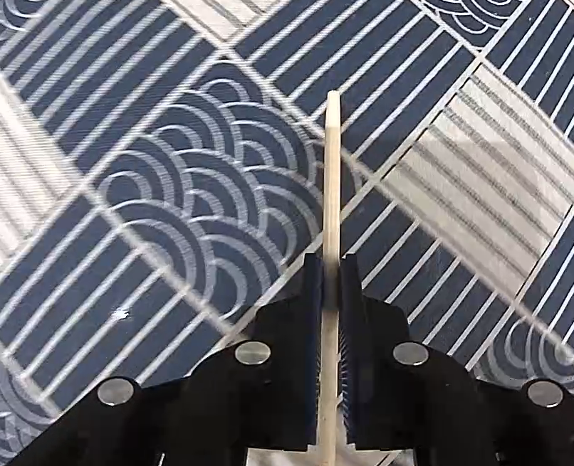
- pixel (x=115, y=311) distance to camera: 15 cm
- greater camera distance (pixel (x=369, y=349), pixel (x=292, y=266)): pixel (x=292, y=266)
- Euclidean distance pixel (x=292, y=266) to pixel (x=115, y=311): 7 cm
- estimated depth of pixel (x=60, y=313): 14 cm
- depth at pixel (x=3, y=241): 14 cm
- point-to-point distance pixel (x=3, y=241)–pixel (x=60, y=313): 4 cm
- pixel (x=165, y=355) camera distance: 15 cm
